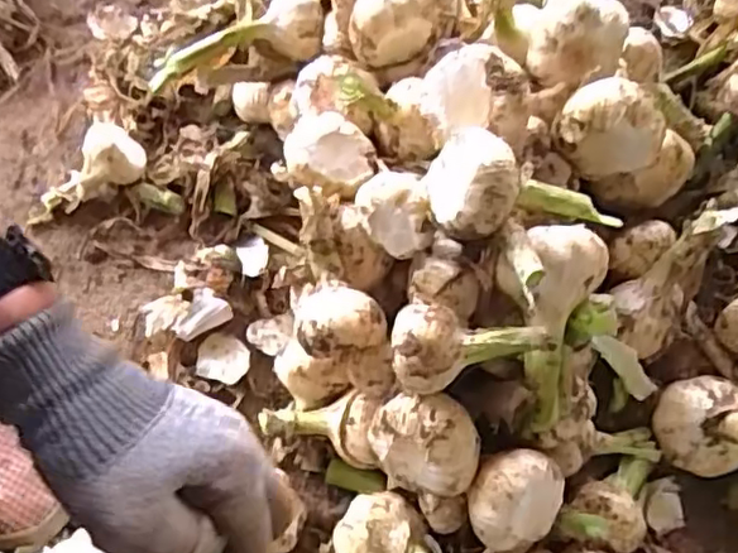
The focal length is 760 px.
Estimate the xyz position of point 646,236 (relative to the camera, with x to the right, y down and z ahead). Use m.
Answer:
(0.175, -0.025, 0.487)

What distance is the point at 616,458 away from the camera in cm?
47.8

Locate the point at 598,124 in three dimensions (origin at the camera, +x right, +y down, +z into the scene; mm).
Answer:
(134, -88, 455)

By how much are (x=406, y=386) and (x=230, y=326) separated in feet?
0.542

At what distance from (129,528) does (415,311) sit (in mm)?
174

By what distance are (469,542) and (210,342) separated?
0.682ft

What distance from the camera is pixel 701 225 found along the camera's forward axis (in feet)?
1.495

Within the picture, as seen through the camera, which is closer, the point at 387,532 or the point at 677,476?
the point at 387,532

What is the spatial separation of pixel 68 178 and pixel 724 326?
453mm

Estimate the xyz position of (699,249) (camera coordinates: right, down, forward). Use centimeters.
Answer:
(19.9, -1.6, 46.3)

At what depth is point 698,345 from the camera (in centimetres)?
49.9

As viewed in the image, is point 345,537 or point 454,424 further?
point 345,537

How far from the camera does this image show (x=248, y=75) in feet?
1.685

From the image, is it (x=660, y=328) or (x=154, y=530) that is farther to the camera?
(x=660, y=328)

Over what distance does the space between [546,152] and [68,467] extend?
0.329m

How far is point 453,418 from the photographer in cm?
38.3

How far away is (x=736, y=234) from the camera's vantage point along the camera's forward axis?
1.711ft

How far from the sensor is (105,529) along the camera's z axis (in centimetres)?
27.4

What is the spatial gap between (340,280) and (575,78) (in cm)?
19.7

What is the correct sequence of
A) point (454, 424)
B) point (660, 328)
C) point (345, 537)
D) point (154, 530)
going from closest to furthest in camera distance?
point (154, 530)
point (454, 424)
point (345, 537)
point (660, 328)

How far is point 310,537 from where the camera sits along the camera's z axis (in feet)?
1.510

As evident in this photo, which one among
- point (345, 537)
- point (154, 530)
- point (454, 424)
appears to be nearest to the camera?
point (154, 530)

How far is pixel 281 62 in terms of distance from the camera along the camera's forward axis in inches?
20.48
